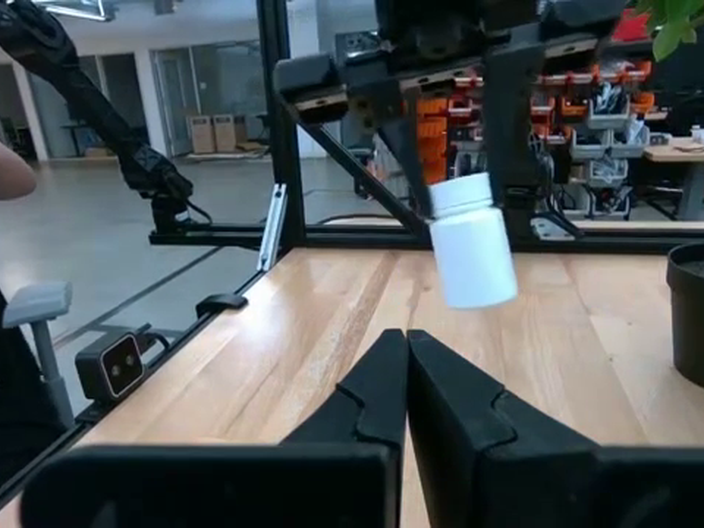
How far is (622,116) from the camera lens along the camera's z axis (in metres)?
1.875

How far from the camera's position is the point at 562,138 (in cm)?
206.9

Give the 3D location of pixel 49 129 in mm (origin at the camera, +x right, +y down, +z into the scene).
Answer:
(-2925, -1296, 4579)

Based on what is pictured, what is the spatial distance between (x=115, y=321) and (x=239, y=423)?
234.1 cm

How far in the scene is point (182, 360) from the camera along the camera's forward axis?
47.0 centimetres

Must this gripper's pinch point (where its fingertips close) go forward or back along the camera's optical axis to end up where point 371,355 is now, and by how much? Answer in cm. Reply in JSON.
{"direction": "back", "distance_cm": 1.9}

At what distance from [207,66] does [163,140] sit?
0.832 meters

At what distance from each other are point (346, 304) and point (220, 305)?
0.504 ft

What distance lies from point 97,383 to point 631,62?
2150 millimetres

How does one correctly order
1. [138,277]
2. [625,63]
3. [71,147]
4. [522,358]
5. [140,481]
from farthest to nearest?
[71,147] > [138,277] > [625,63] > [522,358] > [140,481]

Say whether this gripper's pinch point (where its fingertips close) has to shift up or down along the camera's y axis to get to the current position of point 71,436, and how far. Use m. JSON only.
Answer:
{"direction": "down", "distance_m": 0.115}

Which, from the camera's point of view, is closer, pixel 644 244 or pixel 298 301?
pixel 298 301

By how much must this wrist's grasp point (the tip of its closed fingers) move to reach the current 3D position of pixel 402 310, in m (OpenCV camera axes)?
(0.047, 0.034, 0.434)

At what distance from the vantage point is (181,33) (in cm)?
447.7

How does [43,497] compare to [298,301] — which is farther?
[298,301]

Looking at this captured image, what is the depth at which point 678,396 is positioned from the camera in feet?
1.214

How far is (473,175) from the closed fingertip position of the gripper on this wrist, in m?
0.163

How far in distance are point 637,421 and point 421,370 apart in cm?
34.5

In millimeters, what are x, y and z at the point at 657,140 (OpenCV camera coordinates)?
(1324, -536, 2035)

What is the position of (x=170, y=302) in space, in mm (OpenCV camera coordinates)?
(-989, 212, 2598)

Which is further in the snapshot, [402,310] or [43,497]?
[402,310]

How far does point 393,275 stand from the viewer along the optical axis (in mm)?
647

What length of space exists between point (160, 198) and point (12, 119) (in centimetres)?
484.0

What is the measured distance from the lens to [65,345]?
2.240 metres

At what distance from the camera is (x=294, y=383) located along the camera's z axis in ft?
1.379

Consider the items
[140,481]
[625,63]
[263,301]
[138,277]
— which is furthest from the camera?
[138,277]

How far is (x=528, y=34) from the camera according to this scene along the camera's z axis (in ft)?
0.815
